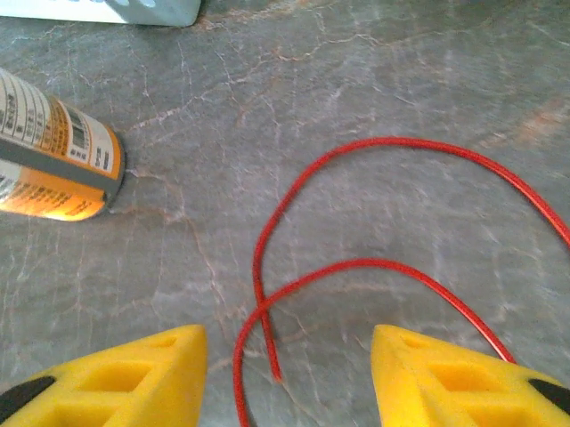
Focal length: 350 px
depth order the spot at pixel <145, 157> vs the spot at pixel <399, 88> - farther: the spot at pixel <145, 157>
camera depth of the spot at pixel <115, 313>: 16.4 centimeters
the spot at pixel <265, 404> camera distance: 14.2 centimeters
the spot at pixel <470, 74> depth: 14.4 centimeters
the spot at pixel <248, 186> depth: 15.9 centimeters
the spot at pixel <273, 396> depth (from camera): 14.2 centimeters
